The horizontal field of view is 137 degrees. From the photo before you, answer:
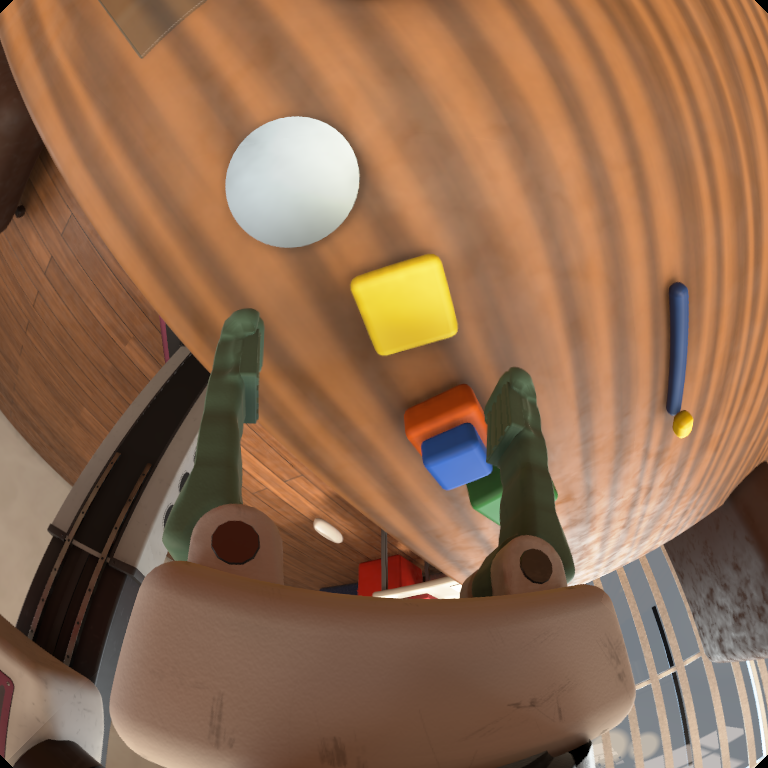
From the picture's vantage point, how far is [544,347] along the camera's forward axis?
193 mm

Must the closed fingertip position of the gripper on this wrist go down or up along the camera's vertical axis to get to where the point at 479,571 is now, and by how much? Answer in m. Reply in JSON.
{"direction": "down", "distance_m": 0.056}

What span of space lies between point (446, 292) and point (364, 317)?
46 mm

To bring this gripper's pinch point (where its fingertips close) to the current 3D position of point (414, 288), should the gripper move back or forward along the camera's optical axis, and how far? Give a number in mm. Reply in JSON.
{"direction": "forward", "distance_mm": 24}

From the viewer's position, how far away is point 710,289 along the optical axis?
0.157 meters

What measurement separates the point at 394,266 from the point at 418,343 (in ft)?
0.150

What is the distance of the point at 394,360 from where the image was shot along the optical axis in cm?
19.9

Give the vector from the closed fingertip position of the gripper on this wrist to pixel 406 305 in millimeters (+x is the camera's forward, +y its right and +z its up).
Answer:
(29, 12, 33)

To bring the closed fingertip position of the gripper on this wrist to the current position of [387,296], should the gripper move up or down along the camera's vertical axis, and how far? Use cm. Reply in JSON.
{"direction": "up", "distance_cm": 3.7}

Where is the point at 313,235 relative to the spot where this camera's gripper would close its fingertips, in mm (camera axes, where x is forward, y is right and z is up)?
(14, -36, 68)

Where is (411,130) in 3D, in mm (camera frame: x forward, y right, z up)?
(122, 13, 123)

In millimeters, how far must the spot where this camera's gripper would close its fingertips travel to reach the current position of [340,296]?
61

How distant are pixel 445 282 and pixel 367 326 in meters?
0.048

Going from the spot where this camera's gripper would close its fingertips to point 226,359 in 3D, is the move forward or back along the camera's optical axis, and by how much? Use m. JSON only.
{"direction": "back", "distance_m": 0.039}

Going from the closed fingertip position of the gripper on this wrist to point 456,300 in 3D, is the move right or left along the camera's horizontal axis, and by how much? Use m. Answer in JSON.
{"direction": "right", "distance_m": 0.041}

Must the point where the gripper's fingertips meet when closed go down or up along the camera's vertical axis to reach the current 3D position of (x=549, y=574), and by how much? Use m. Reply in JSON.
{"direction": "down", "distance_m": 0.051}

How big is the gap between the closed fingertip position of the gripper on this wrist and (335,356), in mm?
68

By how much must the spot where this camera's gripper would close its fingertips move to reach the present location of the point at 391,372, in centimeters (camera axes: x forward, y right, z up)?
(6.8, 0.5, -0.1)

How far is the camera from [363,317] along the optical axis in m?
0.171

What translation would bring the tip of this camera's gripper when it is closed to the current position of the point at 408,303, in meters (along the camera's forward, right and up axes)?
(0.029, 0.013, 0.034)
